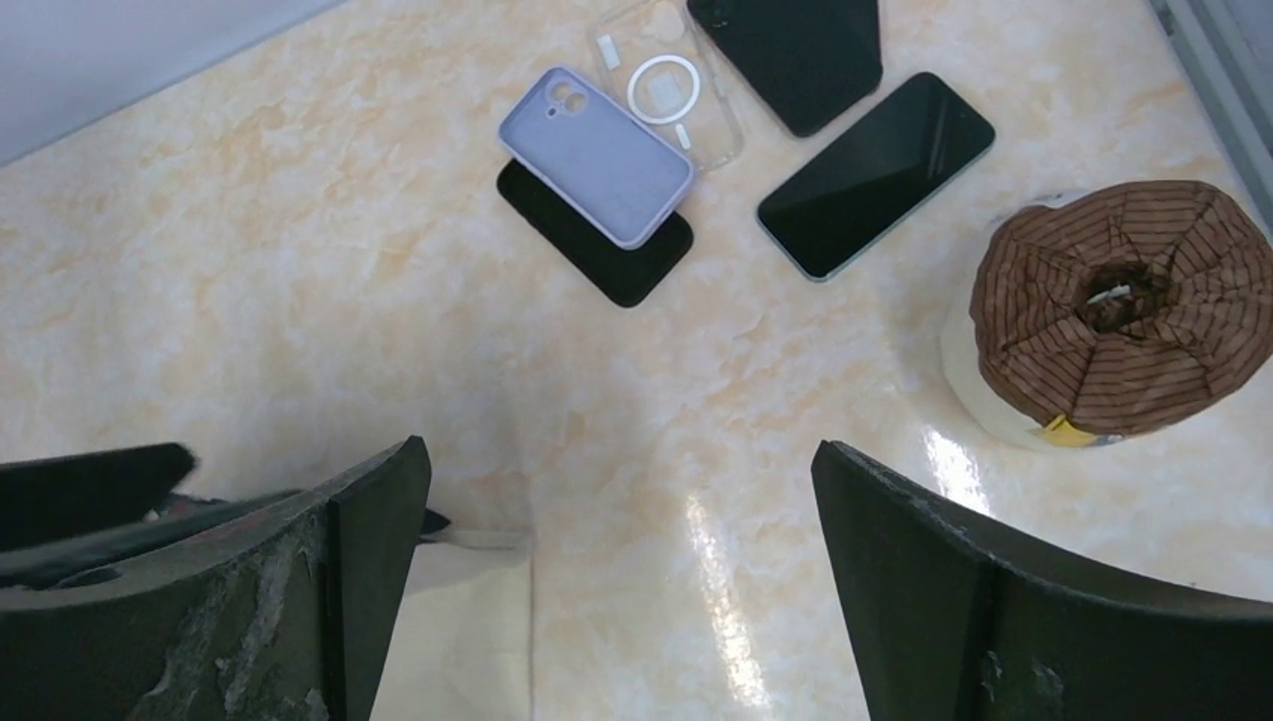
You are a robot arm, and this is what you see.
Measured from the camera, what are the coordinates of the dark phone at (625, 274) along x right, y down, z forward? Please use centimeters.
(-0.8, -6.4, 46.0)
